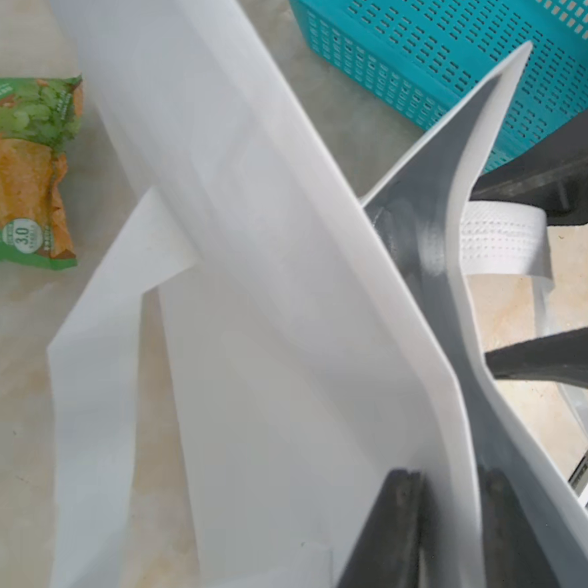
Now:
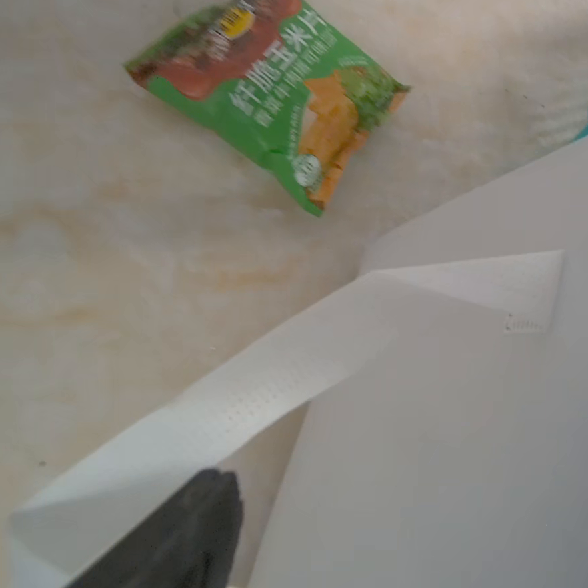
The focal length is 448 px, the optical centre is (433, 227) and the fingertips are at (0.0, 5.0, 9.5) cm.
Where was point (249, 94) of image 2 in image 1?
out of view
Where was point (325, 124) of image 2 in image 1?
[3, 182]
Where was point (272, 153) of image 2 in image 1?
out of view
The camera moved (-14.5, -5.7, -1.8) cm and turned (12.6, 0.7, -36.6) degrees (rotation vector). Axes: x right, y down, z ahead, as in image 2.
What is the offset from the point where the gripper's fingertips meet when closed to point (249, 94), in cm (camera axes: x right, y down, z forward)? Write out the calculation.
In image 1: out of view, so can't triangulate
Depth by eye: about 29.4 cm
Right of the camera: about -12.1 cm
Down from the camera: about -8.2 cm
Offset = (right, down, depth) - fingertips = (-12.1, -8.2, 29.4) - (0.0, 5.0, 9.5) = (-12.1, -13.2, 19.9) cm
Between the fingers? no
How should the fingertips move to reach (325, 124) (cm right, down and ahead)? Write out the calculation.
In image 1: (3, 182)
Lens distortion: small
Corrected for the turn = (3, 182) rotated by (-12.6, -0.7, 36.6) degrees = (96, 36)
Parallax in x = 96 - 325 = -229 px
Pixels from centre = 96 - 433 = -337 px
Depth = (focal length * move right - pixels from centre * move ahead) / parallax = (448 * (-14.5) - (-337) * (-1.8)) / (-229) = (-6496 - 606.6) / (-229) = -7102.6 / (-229) = 31.0 cm
Right of the camera: about -7.5 cm
Down from the camera: about -6.7 cm
Offset = (right, down, depth) - fingertips = (-7.5, -6.7, 31.0) - (0.0, 5.0, 9.5) = (-7.5, -11.7, 21.5) cm
Between the fingers? no
